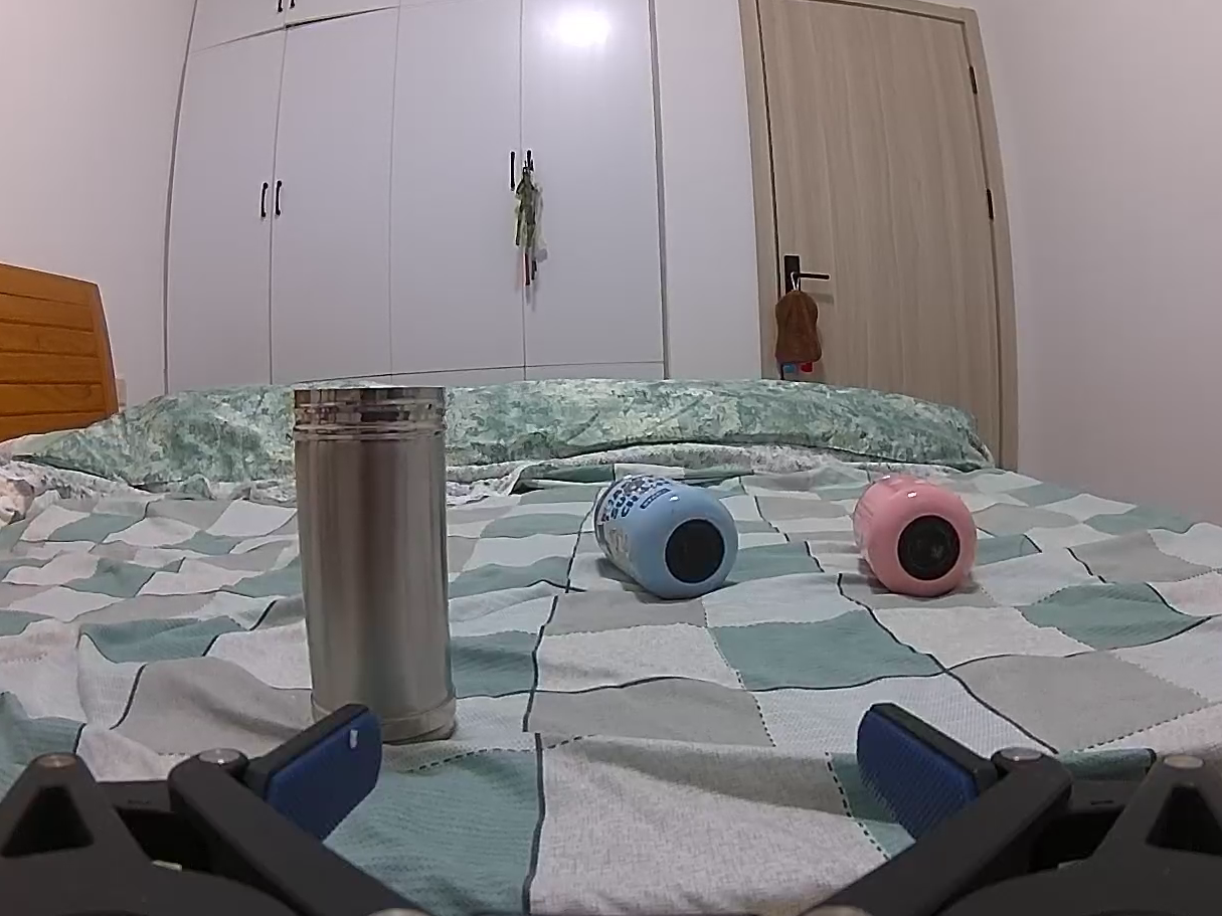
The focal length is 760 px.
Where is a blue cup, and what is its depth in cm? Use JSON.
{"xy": [665, 534], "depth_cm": 51.9}
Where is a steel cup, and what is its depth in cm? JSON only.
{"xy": [376, 560], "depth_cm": 27.8}
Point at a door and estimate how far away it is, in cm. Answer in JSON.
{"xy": [876, 236], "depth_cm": 225.8}
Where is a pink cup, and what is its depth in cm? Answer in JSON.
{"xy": [915, 534], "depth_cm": 49.1}
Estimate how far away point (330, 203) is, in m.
2.171
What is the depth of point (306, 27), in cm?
205.9
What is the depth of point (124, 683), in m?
0.305
